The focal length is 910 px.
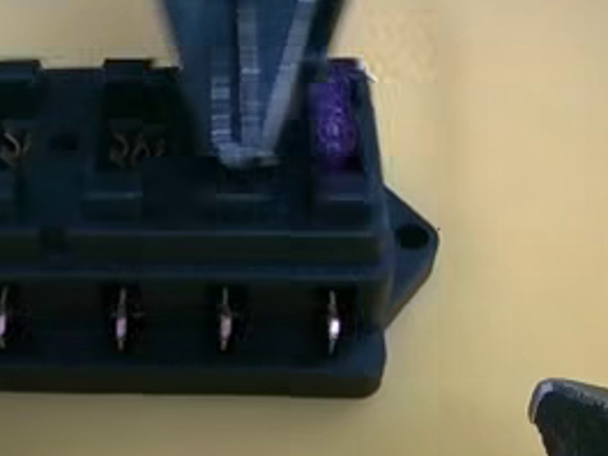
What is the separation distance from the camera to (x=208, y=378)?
12.9 cm

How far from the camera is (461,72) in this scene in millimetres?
183

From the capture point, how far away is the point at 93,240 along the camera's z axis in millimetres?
118

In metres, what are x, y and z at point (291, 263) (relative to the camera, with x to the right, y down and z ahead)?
(-0.002, 0.005, 0.121)

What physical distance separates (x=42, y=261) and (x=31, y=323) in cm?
1.2

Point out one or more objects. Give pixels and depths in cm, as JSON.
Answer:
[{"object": "purple fuse", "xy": [337, 120], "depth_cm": 12.7}]

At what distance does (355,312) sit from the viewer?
0.416 feet

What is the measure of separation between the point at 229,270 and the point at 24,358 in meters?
0.034

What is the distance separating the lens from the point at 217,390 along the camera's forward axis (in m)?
0.131

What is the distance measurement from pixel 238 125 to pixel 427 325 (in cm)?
5.2

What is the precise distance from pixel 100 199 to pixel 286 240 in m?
0.025

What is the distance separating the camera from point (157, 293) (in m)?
0.123

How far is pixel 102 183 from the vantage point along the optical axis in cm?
11.8

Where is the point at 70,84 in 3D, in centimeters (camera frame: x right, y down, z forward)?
(-3.5, -2.2, 13.6)

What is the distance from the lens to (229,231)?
0.117 m
